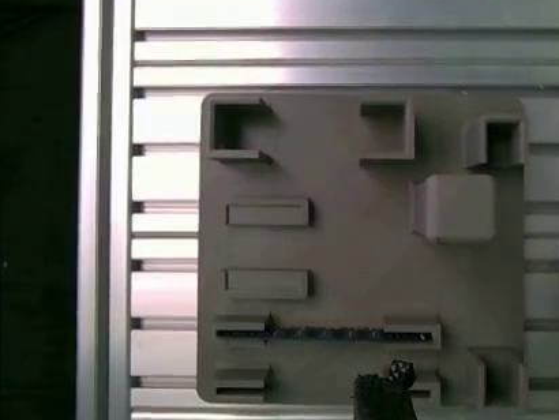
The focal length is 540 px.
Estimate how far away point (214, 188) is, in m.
0.363
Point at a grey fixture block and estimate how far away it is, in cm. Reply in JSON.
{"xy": [451, 206], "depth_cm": 22.3}
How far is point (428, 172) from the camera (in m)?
0.362
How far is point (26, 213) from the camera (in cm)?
118.3
